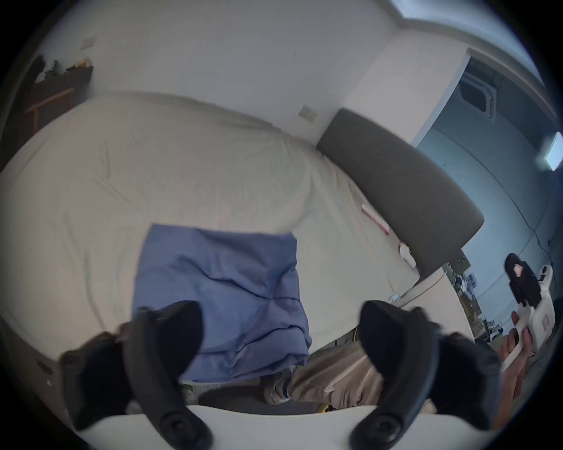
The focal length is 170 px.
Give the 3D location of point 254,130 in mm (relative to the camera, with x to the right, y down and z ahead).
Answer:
(-166, -586, 908)

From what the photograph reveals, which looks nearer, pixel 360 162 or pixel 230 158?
pixel 230 158

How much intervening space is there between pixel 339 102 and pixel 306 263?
1.66m

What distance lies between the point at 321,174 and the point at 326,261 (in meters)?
0.63

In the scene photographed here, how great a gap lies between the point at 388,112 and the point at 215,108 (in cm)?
130.5

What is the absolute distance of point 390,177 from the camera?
2.991ft

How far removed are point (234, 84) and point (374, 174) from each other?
4.039ft

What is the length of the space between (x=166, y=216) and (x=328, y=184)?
0.76 metres

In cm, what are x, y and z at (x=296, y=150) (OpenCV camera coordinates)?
(9.9, -49.0, 101.2)

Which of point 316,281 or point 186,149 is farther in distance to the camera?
point 186,149

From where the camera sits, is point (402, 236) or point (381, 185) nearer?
point (402, 236)

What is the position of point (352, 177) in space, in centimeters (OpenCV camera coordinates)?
(54.2, -36.9, 117.4)

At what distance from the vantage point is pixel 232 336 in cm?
17.2

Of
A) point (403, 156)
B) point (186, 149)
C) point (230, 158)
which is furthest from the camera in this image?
point (403, 156)

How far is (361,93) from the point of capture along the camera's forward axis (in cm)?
112.3

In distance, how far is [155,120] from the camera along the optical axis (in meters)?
0.46

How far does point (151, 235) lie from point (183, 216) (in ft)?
0.25

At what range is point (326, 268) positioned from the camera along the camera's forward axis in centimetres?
37.3

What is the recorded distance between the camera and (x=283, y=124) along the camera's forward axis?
133.0cm

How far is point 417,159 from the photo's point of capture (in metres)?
0.75

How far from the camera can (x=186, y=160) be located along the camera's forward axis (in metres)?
0.38

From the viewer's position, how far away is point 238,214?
1.145 feet

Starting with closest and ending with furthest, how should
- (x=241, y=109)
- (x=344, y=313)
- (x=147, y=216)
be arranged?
(x=147, y=216), (x=344, y=313), (x=241, y=109)
